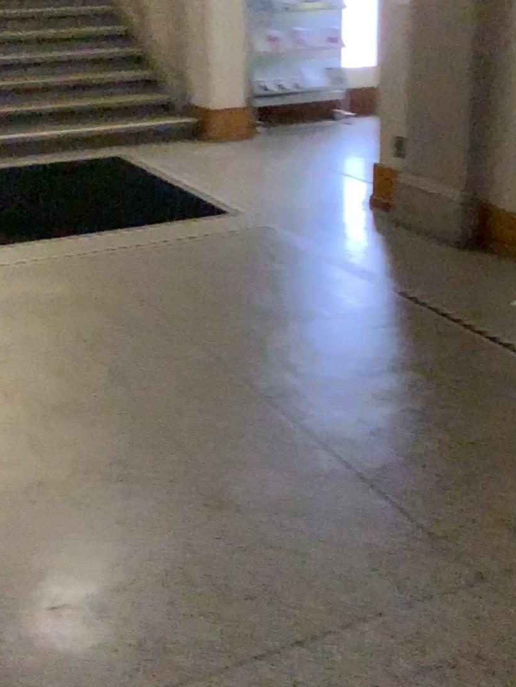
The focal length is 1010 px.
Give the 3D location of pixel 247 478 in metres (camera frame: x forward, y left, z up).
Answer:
(3.00, 0.03, -0.40)

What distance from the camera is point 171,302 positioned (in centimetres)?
446

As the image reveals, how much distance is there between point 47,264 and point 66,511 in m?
2.37

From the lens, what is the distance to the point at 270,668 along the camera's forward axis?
2.22 metres

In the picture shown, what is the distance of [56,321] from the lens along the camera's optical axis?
4.26m

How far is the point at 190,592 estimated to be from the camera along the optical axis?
2493 millimetres

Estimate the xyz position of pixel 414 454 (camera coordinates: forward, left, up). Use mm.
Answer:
(3115, -480, -343)

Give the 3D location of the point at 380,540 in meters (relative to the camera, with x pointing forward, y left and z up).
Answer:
(2.69, -0.33, -0.52)

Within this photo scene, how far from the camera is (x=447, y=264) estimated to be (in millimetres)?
4937

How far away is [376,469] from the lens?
120 inches

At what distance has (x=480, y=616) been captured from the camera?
7.80 ft

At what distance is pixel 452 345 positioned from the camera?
3944mm

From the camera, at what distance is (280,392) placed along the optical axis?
3.56 meters
